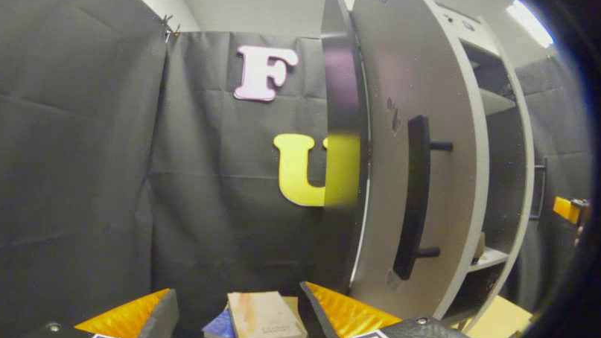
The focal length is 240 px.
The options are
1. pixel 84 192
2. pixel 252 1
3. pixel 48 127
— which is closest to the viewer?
pixel 48 127

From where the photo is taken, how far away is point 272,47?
100.3cm

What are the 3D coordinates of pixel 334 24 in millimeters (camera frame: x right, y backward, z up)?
(112, -489, 397)

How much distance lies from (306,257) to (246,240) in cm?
26.3

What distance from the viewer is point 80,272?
15.89 inches

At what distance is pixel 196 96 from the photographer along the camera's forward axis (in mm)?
845

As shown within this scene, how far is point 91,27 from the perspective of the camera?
400mm

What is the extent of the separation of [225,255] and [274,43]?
110.3cm

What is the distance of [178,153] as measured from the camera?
79.3cm

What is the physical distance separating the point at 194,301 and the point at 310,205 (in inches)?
26.17

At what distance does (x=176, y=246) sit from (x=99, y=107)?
63.6 cm

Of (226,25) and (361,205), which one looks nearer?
(361,205)

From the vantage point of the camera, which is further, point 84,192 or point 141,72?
point 141,72

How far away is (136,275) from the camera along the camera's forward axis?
64.3cm

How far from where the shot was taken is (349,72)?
1.374 feet

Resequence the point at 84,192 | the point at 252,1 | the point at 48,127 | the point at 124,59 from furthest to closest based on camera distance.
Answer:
the point at 252,1 > the point at 124,59 > the point at 84,192 > the point at 48,127

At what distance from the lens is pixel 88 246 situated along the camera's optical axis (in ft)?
1.489

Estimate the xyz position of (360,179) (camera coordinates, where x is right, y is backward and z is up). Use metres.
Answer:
(0.098, -0.376, -0.019)

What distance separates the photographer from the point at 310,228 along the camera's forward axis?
0.914 meters

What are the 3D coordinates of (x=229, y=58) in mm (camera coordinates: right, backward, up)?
(-284, -914, 560)

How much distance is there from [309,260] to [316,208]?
0.251m

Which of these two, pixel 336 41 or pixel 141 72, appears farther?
pixel 141 72

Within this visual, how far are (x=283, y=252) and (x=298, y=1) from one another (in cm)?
241.0
